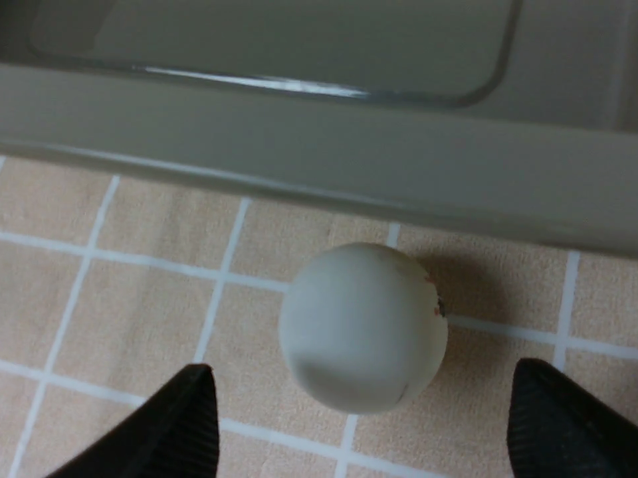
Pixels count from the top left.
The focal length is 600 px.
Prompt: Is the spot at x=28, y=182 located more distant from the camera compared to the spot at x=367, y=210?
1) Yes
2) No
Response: 1

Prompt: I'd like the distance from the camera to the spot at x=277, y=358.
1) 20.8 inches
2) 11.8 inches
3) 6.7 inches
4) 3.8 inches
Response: 3

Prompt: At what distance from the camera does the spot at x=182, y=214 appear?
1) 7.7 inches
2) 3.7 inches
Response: 1

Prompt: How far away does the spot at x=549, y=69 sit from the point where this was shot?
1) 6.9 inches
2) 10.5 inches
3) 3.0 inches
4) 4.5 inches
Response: 1

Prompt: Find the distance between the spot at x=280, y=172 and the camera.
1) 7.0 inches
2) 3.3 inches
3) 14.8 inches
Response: 2

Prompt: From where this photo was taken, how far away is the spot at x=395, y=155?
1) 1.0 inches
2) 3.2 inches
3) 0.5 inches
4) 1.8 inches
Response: 2

